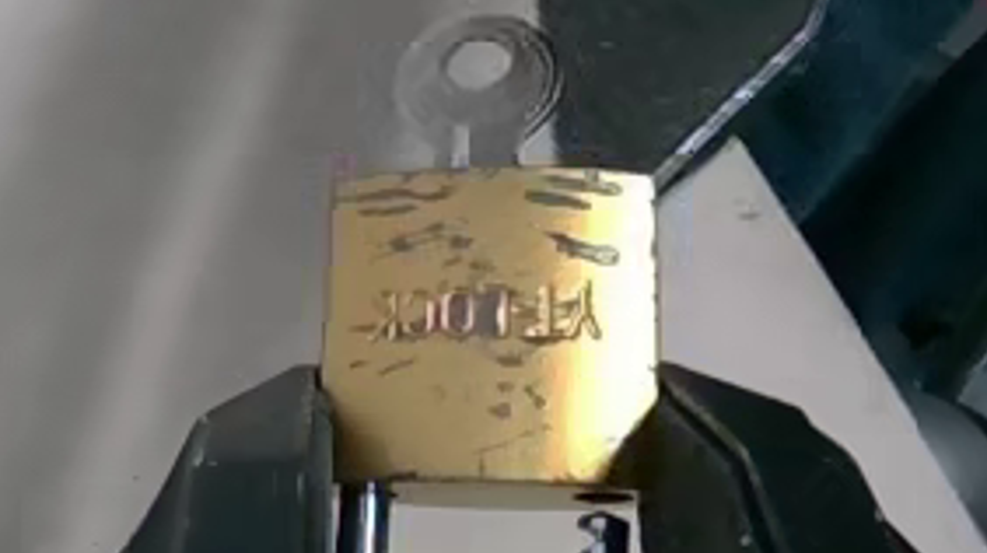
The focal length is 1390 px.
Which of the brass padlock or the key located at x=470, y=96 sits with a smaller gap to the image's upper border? The key
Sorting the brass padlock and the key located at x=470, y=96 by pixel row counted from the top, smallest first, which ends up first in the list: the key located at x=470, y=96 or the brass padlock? The key
